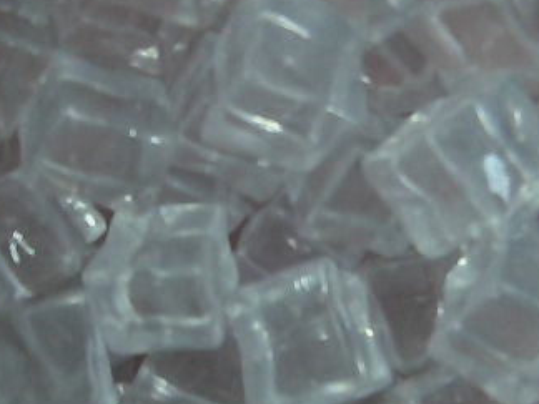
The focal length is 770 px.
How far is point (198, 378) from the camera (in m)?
0.146
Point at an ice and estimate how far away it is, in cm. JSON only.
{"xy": [187, 273], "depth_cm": 14.4}
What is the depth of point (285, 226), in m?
0.147
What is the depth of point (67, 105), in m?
0.142
